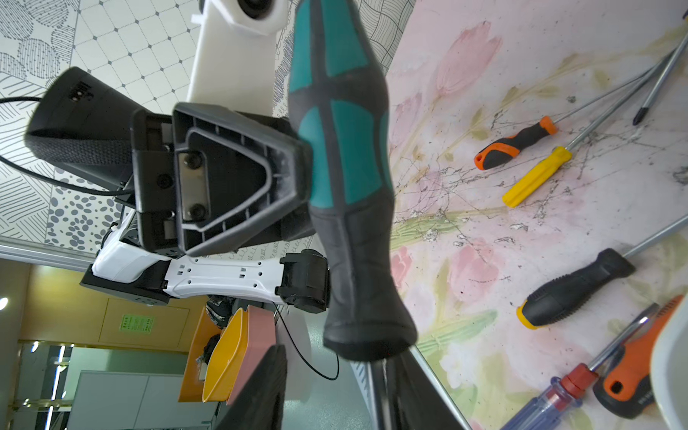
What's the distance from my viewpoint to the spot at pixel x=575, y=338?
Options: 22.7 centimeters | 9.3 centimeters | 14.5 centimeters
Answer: 22.7 centimeters
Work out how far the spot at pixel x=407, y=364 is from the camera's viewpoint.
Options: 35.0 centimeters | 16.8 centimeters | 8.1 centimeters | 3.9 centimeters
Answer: 8.1 centimeters
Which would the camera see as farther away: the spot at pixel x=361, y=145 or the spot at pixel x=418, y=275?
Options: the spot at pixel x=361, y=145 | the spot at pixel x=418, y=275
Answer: the spot at pixel x=418, y=275
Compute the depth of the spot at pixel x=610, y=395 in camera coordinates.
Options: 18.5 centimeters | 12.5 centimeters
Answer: 18.5 centimeters
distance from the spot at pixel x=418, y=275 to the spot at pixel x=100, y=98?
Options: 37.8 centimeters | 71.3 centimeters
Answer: 37.8 centimeters
